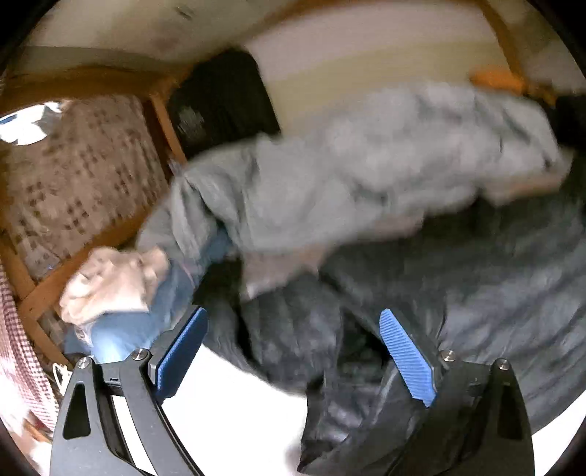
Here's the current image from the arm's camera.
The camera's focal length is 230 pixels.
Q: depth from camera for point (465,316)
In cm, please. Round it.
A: about 17 cm
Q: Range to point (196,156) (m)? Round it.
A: about 1.01 m
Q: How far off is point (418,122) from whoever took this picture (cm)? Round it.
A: about 51 cm
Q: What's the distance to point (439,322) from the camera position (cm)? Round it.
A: about 18 cm
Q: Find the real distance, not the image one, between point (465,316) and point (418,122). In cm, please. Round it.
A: about 57 cm
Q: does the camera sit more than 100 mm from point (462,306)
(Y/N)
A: Y
